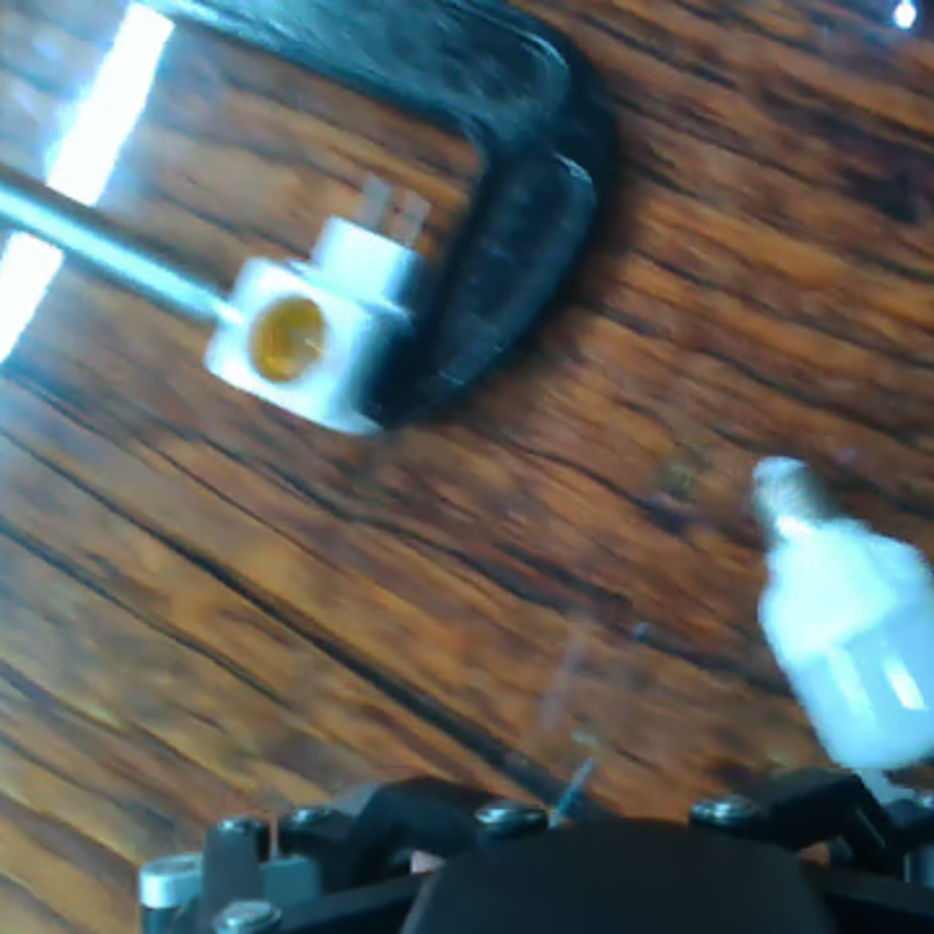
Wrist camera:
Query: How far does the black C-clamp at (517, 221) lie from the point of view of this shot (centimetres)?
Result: 36.6
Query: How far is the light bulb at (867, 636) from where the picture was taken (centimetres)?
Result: 32.0
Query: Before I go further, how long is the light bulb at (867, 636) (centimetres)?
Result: 9.6
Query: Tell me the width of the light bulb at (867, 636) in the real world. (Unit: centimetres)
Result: 5.1
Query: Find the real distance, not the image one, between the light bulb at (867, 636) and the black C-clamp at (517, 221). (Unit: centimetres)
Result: 16.5
